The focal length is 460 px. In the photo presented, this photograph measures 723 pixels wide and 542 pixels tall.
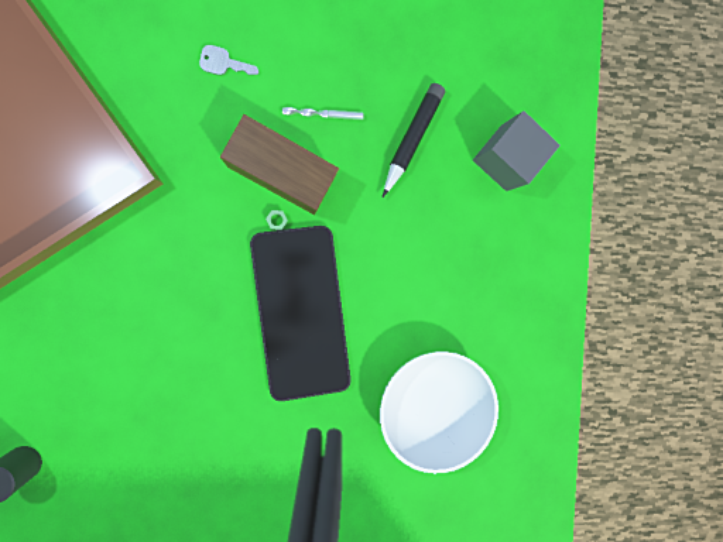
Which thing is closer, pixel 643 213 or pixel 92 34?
pixel 92 34

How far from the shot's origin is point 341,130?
1.357 feet

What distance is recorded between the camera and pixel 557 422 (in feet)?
1.48

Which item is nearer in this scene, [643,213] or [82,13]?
[82,13]

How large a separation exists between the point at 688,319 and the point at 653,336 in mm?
136

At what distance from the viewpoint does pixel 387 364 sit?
1.395 feet

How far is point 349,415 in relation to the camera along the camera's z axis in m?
0.42

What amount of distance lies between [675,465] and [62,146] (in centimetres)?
184.8

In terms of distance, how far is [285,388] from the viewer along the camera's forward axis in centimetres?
40.5

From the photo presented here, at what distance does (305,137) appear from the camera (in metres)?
0.41

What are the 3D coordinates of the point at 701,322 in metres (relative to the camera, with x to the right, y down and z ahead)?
(1.106, 0.168, 1.505)

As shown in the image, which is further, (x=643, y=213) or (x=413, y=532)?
(x=643, y=213)

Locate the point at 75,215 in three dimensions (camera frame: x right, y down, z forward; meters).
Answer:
(-0.236, -0.046, 0.382)

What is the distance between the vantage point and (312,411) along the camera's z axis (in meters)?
0.42

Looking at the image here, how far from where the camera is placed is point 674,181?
4.850 ft

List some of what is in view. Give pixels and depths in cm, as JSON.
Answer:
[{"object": "phone", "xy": [300, 312], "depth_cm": 40.5}, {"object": "bowl", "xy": [438, 412], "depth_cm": 42.9}, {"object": "nut", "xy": [271, 215], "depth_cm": 39.9}, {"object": "key", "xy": [222, 62], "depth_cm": 39.4}, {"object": "block", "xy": [278, 164], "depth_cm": 36.4}, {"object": "marker", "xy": [414, 134], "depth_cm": 40.7}]

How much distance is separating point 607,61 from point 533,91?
4.139 ft

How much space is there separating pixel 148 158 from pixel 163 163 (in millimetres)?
12
